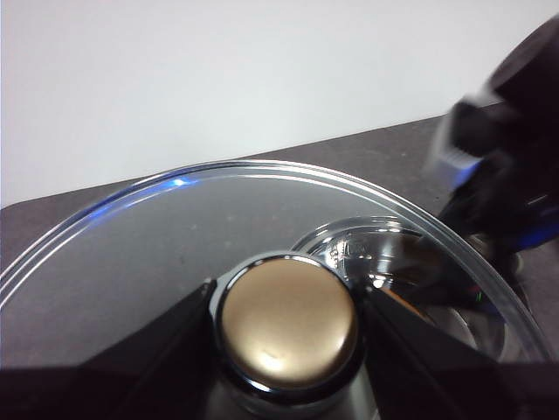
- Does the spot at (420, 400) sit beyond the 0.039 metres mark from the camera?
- yep
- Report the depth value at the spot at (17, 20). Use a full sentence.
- Relative to the camera, the spot at (17, 20) sits at a depth of 64.8 centimetres.
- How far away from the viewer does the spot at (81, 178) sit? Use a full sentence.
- The distance from the camera to the spot at (81, 178) is 82.3 centimetres.
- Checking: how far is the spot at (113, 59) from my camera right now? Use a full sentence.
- In this image, the depth of the spot at (113, 59) is roughly 71.8 centimetres.
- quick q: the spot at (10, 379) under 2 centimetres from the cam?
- nope
